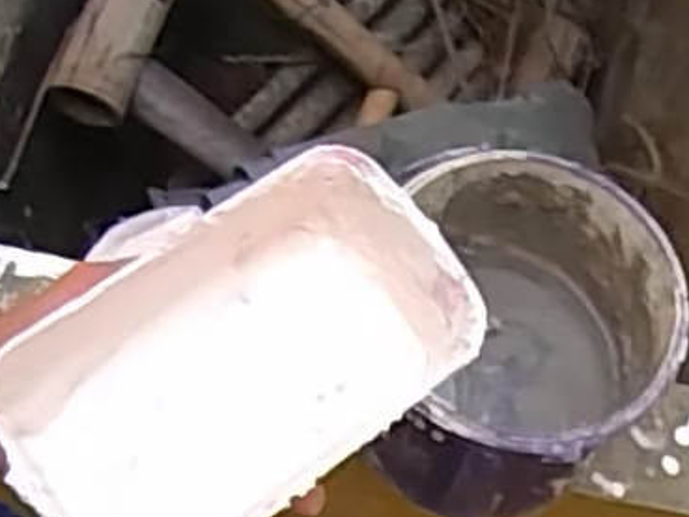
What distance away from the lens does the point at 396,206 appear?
50.0 cm

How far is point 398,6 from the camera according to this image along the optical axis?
1510 millimetres

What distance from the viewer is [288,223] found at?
544 mm

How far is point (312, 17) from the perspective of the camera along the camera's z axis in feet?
4.467

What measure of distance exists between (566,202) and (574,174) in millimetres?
24

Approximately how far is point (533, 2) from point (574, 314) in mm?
896

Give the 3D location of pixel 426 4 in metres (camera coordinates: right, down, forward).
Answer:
(0.106, -0.329, 1.535)

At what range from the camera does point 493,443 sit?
647 millimetres

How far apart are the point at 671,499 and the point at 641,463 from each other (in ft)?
0.098

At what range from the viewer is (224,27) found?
148.8 centimetres

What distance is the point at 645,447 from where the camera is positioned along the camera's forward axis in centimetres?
85.5

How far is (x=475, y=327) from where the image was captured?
19.26 inches

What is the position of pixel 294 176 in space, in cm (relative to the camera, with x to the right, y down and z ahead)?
(-2.1, -3.4, 49.0)

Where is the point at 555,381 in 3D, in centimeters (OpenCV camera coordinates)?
(14.1, 8.2, 81.8)

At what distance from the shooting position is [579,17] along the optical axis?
1674 millimetres

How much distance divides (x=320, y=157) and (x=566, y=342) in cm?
37.6
